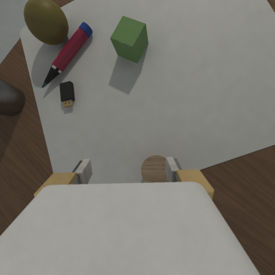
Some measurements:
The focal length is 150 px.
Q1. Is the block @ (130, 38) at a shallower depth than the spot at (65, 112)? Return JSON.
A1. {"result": true}

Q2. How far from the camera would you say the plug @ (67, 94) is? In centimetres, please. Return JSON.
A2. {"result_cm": 22.4}

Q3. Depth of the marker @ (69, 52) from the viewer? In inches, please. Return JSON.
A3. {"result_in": 8.9}

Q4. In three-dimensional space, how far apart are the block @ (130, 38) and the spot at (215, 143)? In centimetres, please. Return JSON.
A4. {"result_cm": 17.0}

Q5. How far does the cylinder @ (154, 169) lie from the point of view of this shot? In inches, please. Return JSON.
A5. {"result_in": 6.6}

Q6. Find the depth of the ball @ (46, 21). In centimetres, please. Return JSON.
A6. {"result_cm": 20.1}

